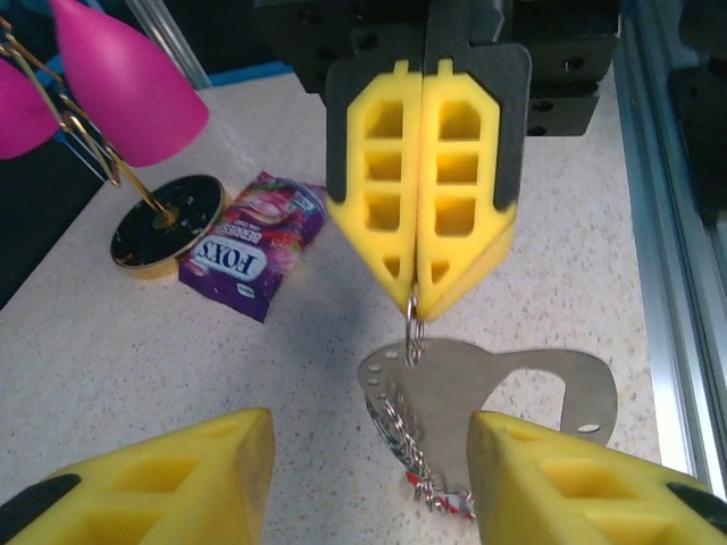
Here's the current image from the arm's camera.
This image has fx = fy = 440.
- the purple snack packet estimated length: 15.0 cm
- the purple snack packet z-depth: 42.8 cm
